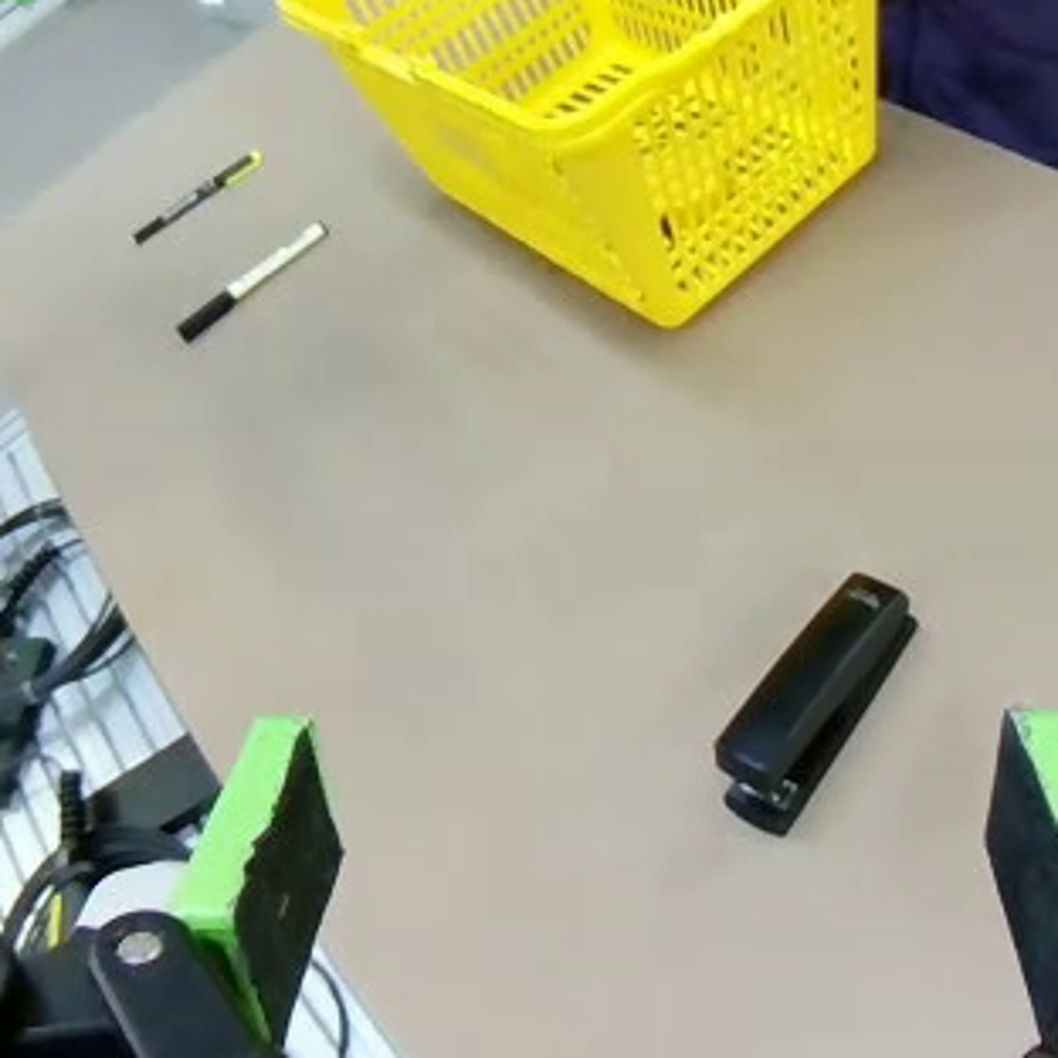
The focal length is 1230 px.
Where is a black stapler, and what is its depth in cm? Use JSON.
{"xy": [774, 751], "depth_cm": 49.0}
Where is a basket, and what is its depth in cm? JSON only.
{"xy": [612, 25], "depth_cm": 92.8}
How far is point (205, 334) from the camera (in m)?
0.875
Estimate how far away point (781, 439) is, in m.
0.653
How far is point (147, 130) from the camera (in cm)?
113.6
